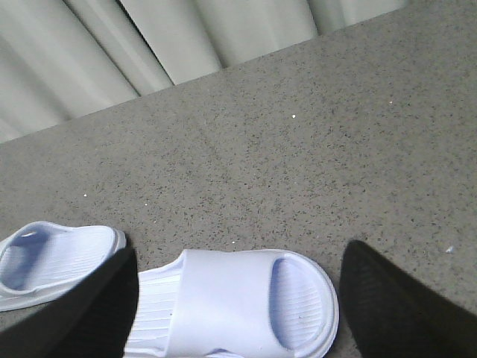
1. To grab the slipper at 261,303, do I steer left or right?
right
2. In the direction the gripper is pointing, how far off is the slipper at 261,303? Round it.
approx. 13cm
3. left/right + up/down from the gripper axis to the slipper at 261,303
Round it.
right by 2cm; down by 12cm
